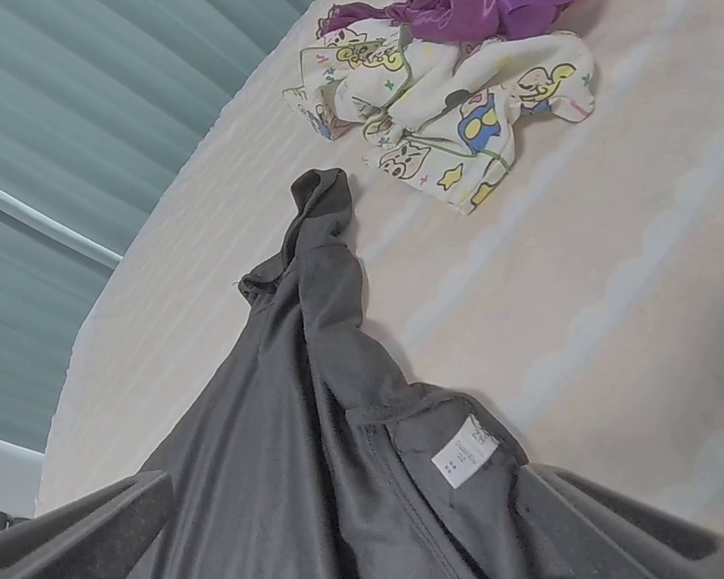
distance from camera to the spot at (198, 35)? (in metres) A rough figure will do.
~1.16 m.
How far away from the viewer does the spot at (391, 327) sit? (in metres) A rough figure will do.
~0.24 m.
Quick one: depth of the spot at (512, 236)? (in metres) A rough figure will do.
~0.21 m.
How far off is the spot at (238, 83) from whoever took this picture? (in metres) A rough figure will do.
~1.31 m.
Given the spot at (491, 262) and the spot at (21, 494), return the one farther from the camera.
The spot at (21, 494).
